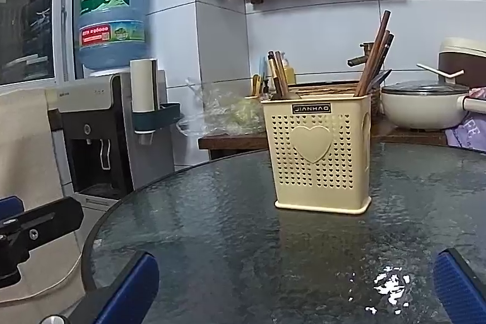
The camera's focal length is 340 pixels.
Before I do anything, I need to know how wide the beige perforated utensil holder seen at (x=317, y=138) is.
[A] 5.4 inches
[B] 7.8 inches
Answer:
A
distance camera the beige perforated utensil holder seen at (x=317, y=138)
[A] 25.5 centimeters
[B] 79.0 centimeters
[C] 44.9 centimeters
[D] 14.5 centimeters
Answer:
C
